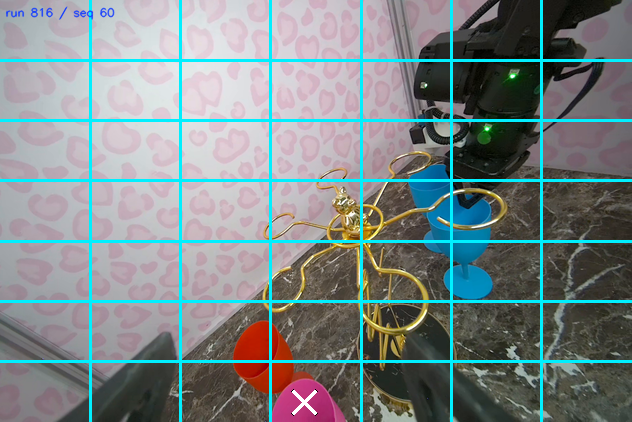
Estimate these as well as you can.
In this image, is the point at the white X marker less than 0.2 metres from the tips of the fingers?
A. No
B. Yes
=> A
